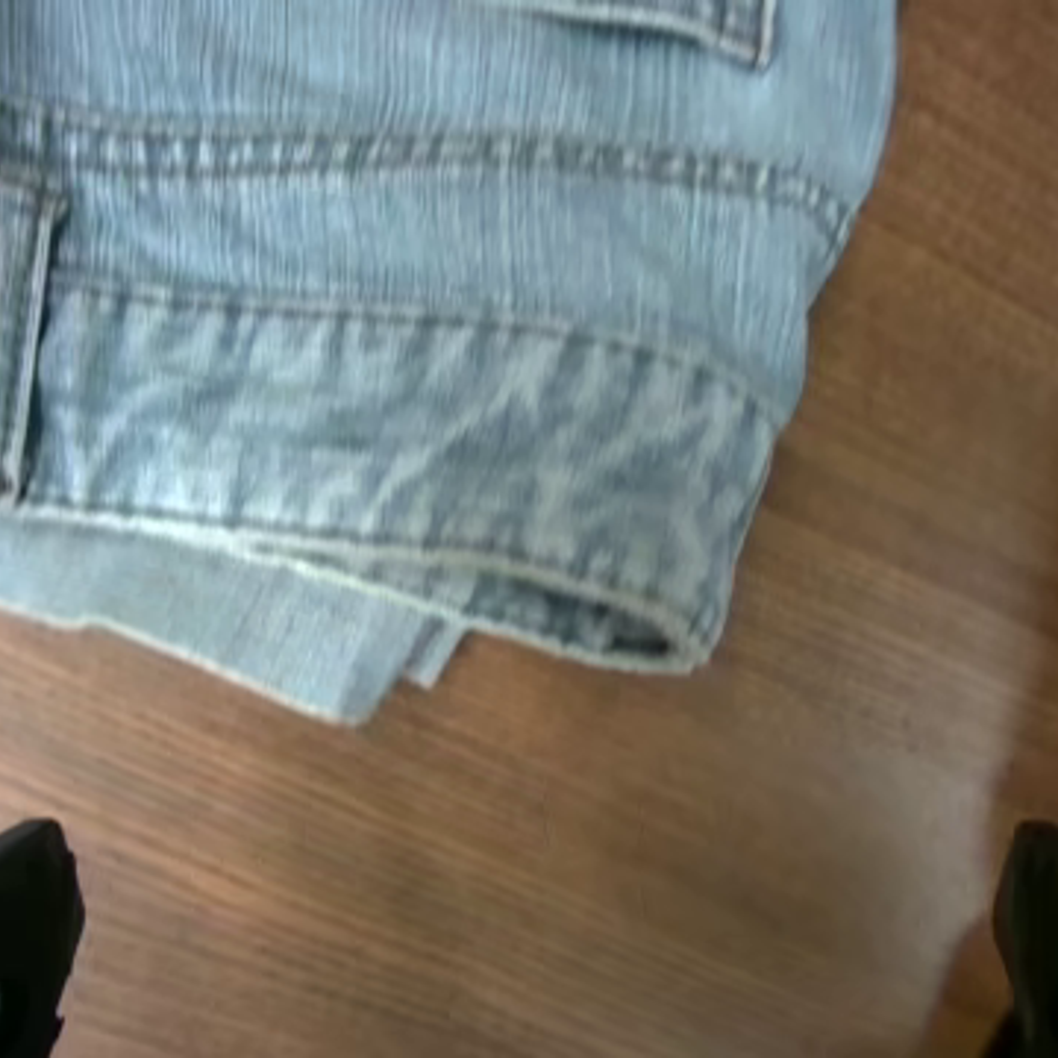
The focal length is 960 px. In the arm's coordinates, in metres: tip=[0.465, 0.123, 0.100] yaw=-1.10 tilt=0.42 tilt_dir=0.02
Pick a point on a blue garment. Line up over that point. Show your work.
Blue garment: pixel (298, 289)
Spot straight below the gripper: (448, 664)
Error right in the image ≈ -0.026 m
Error up in the image ≈ 0.067 m
Image right, in the arm's axes = (cos(yaw), sin(yaw)) = (cos(-1.10), sin(-1.10)) = (0.454, -0.891)
Image up, in the arm's axes = (-sin(yaw), cos(yaw)) = (0.891, 0.454)
Move = error right × image right + error up × image up = -0.026 × (0.454, -0.891) + 0.067 × (0.891, 0.454) = (0.048, 0.054) m
New position = tip + move = (0.465, 0.123) + (0.048, 0.054) = (0.513, 0.177) m
Length of the move = √(0.048² + 0.054²) = 0.072 m
Lined up before the move (within 0.02 m)? 0.072 ≥ 0.02, so no
